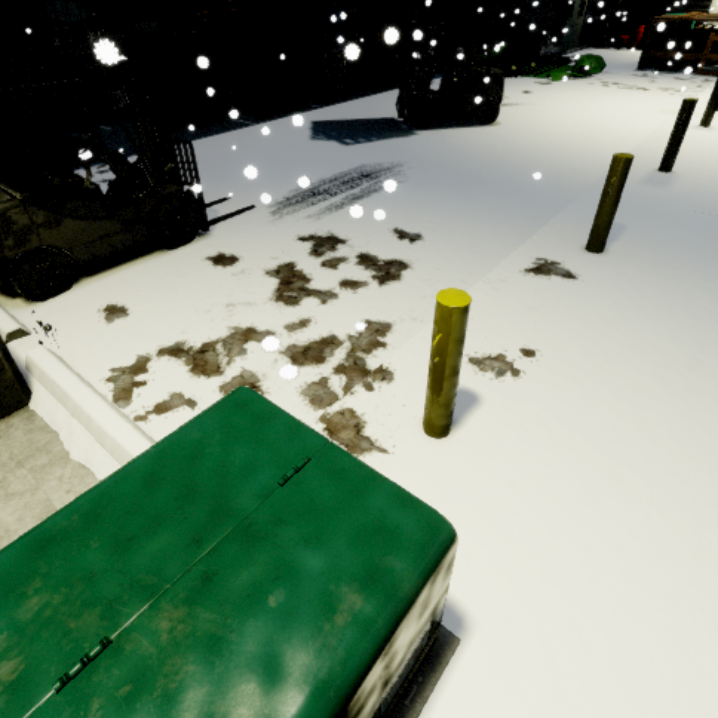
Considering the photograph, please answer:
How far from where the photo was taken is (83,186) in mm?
5342

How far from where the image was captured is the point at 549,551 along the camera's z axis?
291 centimetres

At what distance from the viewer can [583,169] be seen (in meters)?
8.76

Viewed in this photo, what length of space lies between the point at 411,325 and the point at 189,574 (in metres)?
3.55

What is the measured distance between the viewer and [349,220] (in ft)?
23.0

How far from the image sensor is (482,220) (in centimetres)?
697

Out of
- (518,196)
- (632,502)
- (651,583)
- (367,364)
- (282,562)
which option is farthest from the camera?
(518,196)

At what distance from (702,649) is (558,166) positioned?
27.7ft

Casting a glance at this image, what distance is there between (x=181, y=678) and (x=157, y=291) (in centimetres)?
469

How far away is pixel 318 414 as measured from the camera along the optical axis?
3.94 metres

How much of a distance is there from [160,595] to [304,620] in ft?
1.66

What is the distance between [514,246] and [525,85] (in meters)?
13.0

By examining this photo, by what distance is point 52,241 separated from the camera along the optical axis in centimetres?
509

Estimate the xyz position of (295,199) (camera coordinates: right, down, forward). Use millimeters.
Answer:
(-1056, -2681, 7690)

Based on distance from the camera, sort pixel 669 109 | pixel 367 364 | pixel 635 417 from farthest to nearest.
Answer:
pixel 669 109 > pixel 367 364 > pixel 635 417

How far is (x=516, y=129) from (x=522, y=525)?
10.8 metres

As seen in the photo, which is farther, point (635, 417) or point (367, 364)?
point (367, 364)

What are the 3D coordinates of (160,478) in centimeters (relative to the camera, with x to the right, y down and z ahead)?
(-83, 49, 203)

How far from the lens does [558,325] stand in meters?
4.64

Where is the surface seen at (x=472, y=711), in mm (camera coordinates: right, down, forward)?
(518, 1603, 2338)

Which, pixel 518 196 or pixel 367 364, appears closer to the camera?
pixel 367 364

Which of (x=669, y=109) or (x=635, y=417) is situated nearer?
(x=635, y=417)

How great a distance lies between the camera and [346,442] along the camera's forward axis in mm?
3537
